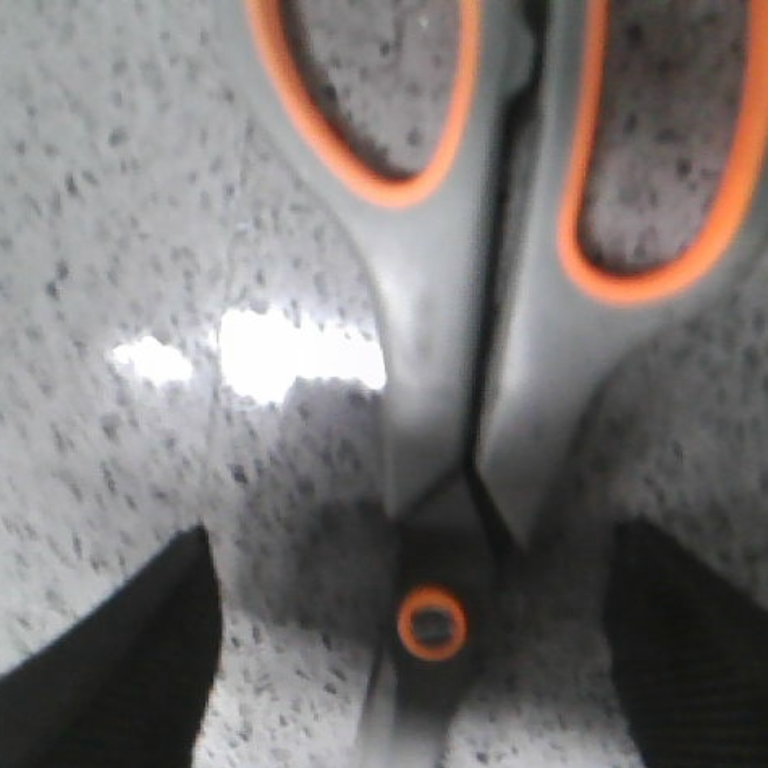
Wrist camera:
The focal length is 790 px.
1. gripper axis vs the scissors at <497, 362>: inside 0.64 in?
a) Yes
b) No
b)
